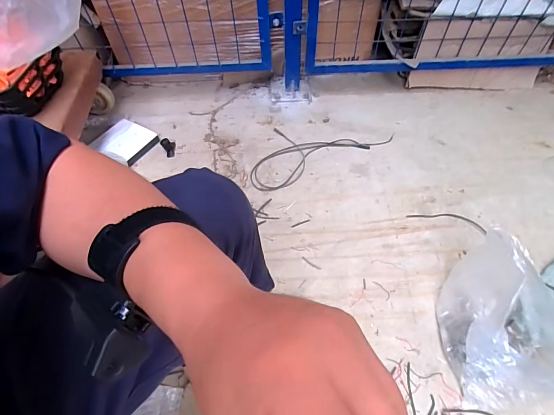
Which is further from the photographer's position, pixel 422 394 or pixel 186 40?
pixel 186 40

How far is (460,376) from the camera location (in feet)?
2.105

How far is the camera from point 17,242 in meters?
0.230

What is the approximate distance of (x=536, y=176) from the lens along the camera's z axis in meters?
0.929

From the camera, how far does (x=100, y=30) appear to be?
1088mm

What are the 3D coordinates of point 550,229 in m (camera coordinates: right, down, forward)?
(0.685, 0.055, 0.845)

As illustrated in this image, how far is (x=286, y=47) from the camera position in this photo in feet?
3.411

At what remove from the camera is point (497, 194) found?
0.909 metres

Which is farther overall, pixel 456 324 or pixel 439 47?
pixel 439 47

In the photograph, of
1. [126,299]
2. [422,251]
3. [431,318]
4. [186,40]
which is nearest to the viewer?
[126,299]

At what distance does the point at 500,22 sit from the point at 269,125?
0.738 meters

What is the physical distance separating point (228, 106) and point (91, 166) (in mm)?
953

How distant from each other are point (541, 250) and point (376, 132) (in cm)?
52.2

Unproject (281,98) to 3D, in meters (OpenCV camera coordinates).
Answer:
(0.017, -0.377, 1.171)

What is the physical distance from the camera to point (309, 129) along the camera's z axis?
1.078 meters

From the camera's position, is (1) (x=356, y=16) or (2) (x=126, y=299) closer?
(2) (x=126, y=299)

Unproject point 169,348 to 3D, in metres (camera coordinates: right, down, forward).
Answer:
(-0.108, 0.143, 0.339)

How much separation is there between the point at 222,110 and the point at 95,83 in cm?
39.1

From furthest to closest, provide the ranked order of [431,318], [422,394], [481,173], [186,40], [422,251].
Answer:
[186,40] > [481,173] > [422,251] > [431,318] > [422,394]

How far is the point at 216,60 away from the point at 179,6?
0.200 metres

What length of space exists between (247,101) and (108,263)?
3.480 feet

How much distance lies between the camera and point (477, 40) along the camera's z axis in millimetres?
1028

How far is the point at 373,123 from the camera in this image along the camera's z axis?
108.0cm
